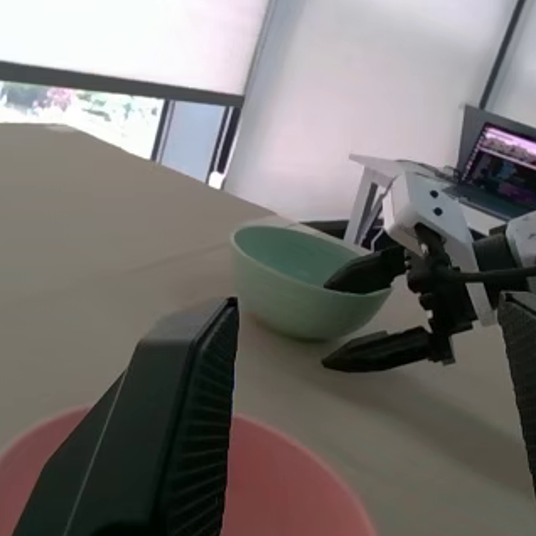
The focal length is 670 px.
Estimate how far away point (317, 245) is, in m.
0.596
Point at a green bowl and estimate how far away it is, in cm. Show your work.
Pixel: (327, 310)
Opposite edges: (234, 268), (381, 306)
Apparent size = sqrt((381 - 234)^2 + (306 - 268)^2) = 152 px
Physical size ≈ 11.3 cm
Distance from the camera = focal length * physical size / apparent size = 670 * 11.3 / 152 = 49.8 cm
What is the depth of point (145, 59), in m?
1.203
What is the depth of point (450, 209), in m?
0.425
